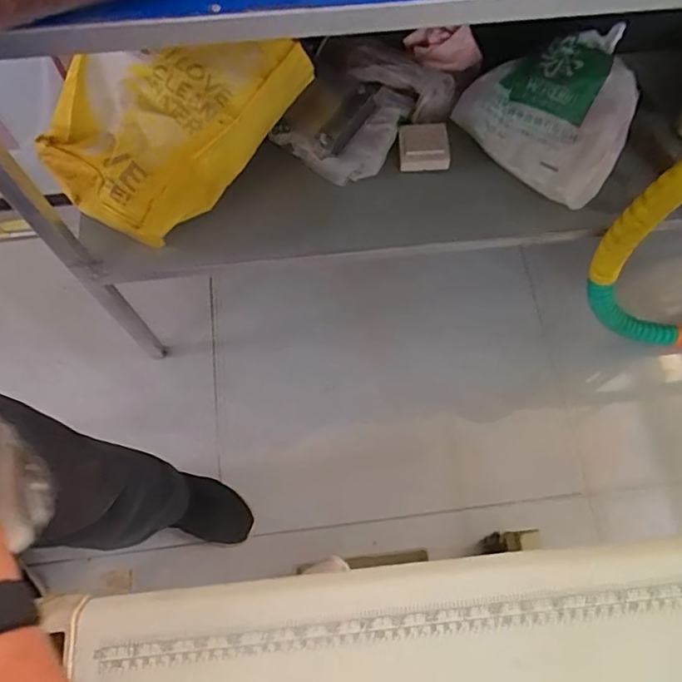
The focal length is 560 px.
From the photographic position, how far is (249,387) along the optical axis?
1.479m

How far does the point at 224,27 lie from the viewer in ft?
1.771

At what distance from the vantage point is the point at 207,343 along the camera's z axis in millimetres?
1382

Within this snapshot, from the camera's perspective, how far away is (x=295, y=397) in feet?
4.957

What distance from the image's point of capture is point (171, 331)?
1.372 metres

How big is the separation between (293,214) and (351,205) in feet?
0.349

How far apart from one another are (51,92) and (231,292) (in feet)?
1.964

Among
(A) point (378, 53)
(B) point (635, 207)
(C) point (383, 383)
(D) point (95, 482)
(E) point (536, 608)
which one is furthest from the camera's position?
(C) point (383, 383)

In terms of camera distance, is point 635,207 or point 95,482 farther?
point 635,207

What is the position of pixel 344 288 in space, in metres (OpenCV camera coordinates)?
(0.009, -0.123, 1.309)

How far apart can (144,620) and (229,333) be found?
989mm

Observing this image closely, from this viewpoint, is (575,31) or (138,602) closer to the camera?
(138,602)

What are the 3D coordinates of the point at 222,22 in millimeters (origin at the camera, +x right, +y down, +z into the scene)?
(-112, -301, 531)

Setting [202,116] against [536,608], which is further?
[202,116]

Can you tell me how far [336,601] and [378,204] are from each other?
72.4 cm

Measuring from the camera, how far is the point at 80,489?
2.545 feet

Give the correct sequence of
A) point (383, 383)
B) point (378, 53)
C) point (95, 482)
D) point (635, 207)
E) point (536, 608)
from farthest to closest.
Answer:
point (383, 383) → point (378, 53) → point (635, 207) → point (95, 482) → point (536, 608)

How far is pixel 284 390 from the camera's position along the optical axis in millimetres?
1497

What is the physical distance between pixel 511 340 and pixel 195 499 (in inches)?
34.35

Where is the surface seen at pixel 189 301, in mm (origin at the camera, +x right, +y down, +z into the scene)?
(-364, -95, 1352)

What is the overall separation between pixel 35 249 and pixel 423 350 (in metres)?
0.989

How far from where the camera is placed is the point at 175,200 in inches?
34.96

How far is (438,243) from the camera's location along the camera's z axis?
3.248ft
